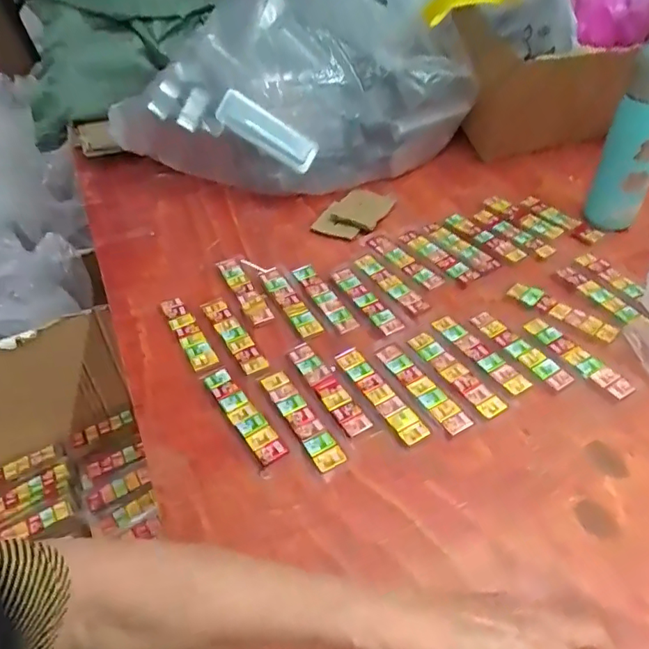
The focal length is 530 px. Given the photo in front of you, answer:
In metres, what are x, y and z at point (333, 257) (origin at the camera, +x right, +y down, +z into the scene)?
(0.012, -0.089, 0.704)

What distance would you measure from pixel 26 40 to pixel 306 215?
1.407 m

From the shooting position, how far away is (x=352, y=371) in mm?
529

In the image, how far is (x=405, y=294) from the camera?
0.609 meters

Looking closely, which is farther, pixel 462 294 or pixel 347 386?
pixel 462 294

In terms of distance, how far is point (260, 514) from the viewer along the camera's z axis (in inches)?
16.93

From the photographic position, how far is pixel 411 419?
487 mm

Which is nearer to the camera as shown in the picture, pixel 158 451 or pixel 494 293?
pixel 158 451

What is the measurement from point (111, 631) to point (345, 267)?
44.6 centimetres

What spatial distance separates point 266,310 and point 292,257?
152mm

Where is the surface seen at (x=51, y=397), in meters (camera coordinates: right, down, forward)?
(-0.376, 0.100, 0.736)

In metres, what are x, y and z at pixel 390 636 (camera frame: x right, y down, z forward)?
(0.036, 0.173, 0.295)

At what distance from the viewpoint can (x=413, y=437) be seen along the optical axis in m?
0.470

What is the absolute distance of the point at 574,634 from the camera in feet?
1.028

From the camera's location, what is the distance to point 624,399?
0.502 meters

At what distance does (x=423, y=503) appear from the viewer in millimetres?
431

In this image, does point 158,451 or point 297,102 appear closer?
point 158,451

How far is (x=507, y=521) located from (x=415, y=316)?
0.235 m

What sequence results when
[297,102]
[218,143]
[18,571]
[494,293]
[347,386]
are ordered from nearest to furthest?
1. [18,571]
2. [347,386]
3. [494,293]
4. [297,102]
5. [218,143]

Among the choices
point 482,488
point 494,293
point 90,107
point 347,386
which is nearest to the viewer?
point 482,488

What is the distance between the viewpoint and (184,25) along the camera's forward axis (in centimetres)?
102.7

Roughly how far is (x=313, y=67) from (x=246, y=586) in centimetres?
67.5

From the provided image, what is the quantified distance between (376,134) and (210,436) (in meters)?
0.504
